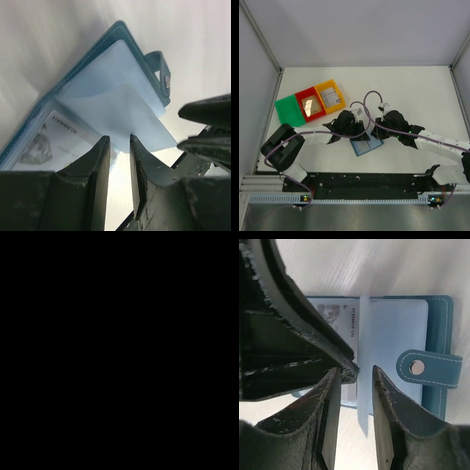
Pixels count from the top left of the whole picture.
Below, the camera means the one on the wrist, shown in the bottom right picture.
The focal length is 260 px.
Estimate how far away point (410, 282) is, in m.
0.214
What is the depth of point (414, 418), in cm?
7.8
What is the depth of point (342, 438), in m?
0.250
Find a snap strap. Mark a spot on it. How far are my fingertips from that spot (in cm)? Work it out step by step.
Where the fingertips would meet: at (356, 373), depth ≈ 14.9 cm
Snap strap: at (429, 369), depth ≈ 17.4 cm
Forward = object depth − fingertip depth = 17.4 − 14.9 = 2.5 cm
Right of the fingertips ≈ 4.8 cm
Down from the fingertips ≈ 0.1 cm
Distance = √(forward² + right² + down²) = √(2.5² + 4.8² + 0.1²) = 5.4 cm
